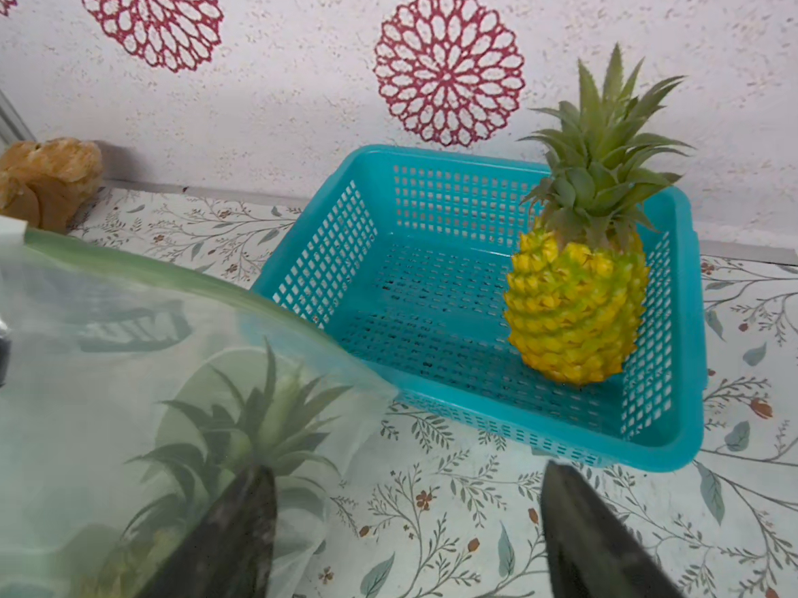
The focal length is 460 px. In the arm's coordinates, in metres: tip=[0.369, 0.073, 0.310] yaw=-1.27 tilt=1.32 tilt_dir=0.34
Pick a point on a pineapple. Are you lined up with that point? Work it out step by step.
Pineapple: pixel (575, 296)
Going straight down, the gripper lands: below the image
Error right in the image ≈ 0.098 m
Error up in the image ≈ 0.188 m
Image right, in the arm's axes = (cos(yaw), sin(yaw)) = (cos(-1.27), sin(-1.27)) = (0.296, -0.955)
Image up, in the arm's axes = (-sin(yaw), cos(yaw)) = (0.955, 0.296)
Move = error right * image right + error up * image up = 0.098 * (0.296, -0.955) + 0.188 * (0.955, 0.296) = (0.209, -0.038) m
New position = tip + move = (0.369, 0.073) + (0.209, -0.038) = (0.578, 0.035) m
Length of the move = sqrt(0.209^2 + (-0.038)^2) = 0.212 m
Lined up (within 0.02 m)? 0.212 >= 0.02, so no
